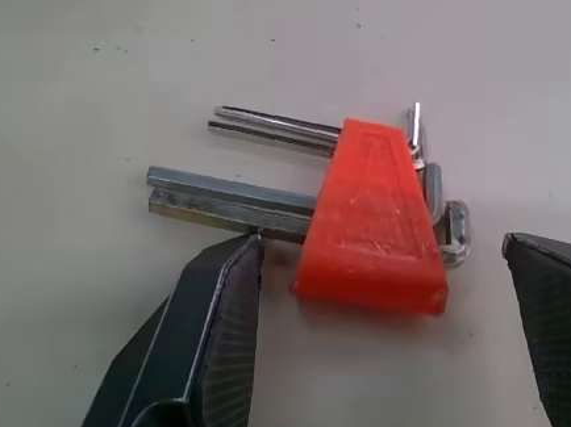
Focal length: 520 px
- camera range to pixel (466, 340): 10.3 cm
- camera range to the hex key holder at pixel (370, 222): 9.8 cm
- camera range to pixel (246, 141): 12.8 cm
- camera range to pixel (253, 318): 9.2 cm
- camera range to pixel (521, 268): 9.4 cm
